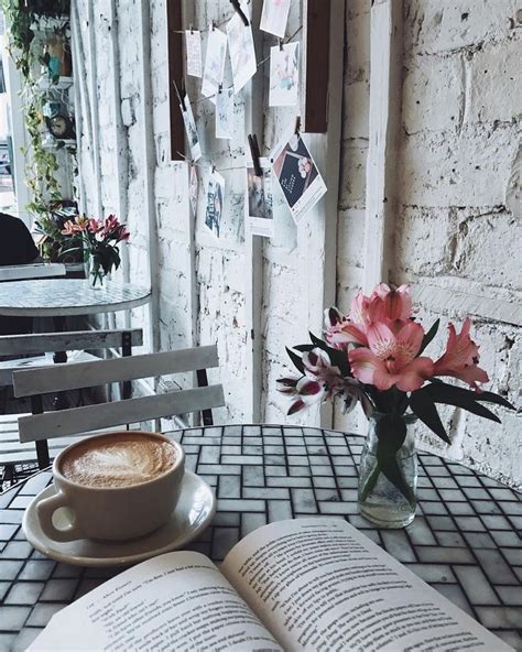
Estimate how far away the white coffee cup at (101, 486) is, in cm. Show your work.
Opposite edges: (37, 506), (176, 506)
True size ≈ 14.4 cm
Size in pixels = 176 - 37 = 139 px
Focal length ≈ 610 px
Depth = focal length * true size / size in pixels = 610 * 14.4 / 139 = 63.2 cm
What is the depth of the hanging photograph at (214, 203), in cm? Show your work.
Opposite edges: (216, 170), (212, 233)
True size ≈ 18.4 cm
Size in pixels = sqrt((216 - 212)^2 + (233 - 170)^2) = 63 px
Depth = focal length * true size / size in pixels = 610 * 18.4 / 63 = 178.2 cm
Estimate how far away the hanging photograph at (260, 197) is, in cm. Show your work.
Opposite edges: (261, 157), (264, 237)
True size ≈ 19.5 cm
Size in pixels = sqrt((264 - 261)^2 + (237 - 157)^2) = 80 px
Depth = focal length * true size / size in pixels = 610 * 19.5 / 80 = 148.7 cm
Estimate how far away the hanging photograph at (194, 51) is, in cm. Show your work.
Opposite edges: (193, 30), (195, 77)
True size ≈ 14.0 cm
Size in pixels = sqrt((195 - 193)^2 + (77 - 30)^2) = 47 px
Depth = focal length * true size / size in pixels = 610 * 14.0 / 47 = 181.7 cm
